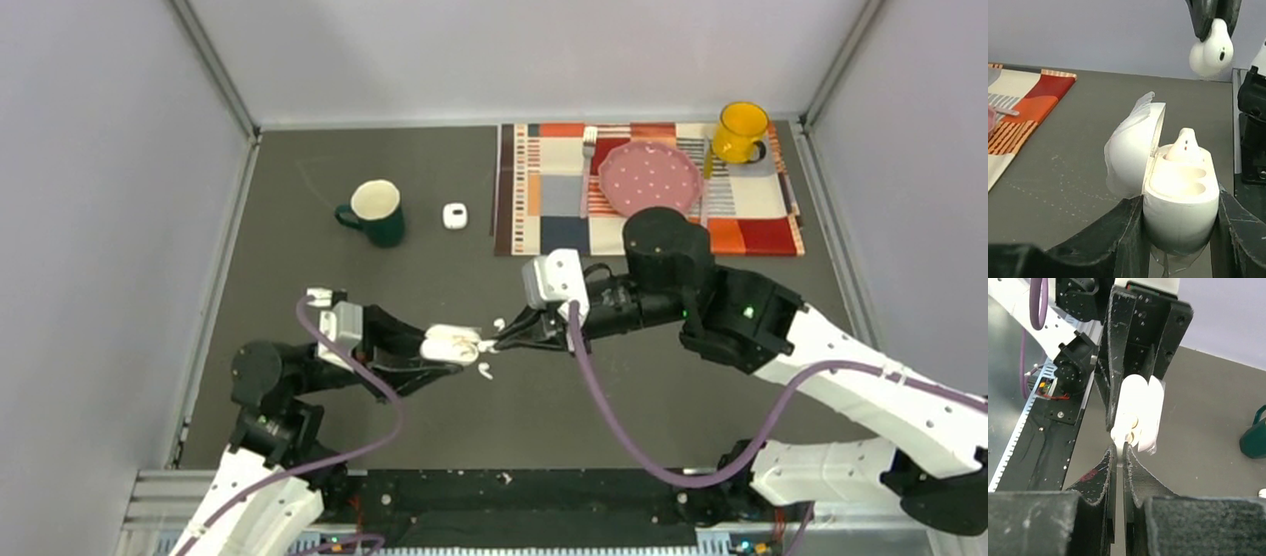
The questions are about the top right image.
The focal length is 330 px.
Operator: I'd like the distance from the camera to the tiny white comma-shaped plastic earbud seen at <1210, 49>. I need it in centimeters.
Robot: 13.6cm.
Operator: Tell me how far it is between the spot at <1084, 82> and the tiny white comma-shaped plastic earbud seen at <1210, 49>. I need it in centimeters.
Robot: 69.7cm.
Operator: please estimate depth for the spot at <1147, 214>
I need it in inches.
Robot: 4.0in.
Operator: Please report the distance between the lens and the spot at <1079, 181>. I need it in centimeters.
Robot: 55.5cm.
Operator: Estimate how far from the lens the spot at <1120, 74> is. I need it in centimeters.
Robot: 84.0cm.
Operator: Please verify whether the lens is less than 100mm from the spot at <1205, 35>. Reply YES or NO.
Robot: NO.
